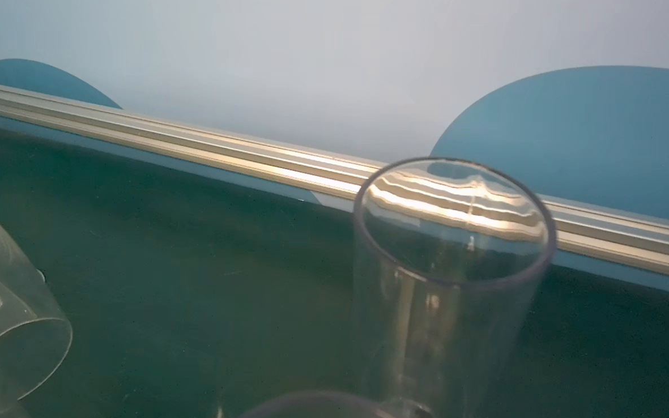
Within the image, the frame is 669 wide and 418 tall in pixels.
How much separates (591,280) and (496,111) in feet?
0.61

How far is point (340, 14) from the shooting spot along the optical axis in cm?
35.0

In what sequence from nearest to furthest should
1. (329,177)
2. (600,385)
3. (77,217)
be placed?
(600,385) → (329,177) → (77,217)

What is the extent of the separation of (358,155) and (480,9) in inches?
6.76

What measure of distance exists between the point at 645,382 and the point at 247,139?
16.46 inches

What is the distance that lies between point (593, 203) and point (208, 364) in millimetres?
379

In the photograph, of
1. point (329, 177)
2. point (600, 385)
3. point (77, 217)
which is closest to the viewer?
point (600, 385)

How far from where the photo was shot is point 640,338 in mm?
346

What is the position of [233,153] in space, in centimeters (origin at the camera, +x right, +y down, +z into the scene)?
(-11.6, -6.0, 42.7)

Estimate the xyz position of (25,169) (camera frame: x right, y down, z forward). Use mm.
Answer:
(-449, -54, 523)

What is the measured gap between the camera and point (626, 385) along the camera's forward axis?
0.32m

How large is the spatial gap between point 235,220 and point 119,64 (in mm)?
241

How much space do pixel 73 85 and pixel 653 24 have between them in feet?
2.10

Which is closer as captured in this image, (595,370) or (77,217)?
(595,370)

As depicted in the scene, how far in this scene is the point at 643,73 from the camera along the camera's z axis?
0.30 meters

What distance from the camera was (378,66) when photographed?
1.200 ft

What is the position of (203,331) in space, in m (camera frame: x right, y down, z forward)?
(-0.121, 0.105, 0.341)

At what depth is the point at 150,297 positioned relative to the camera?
36.7cm

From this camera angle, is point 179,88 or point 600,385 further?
point 179,88

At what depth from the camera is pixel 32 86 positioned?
55.0 centimetres

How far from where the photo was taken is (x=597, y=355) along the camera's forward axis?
0.33m

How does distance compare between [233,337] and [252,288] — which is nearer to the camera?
[233,337]

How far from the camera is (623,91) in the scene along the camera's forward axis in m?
0.32
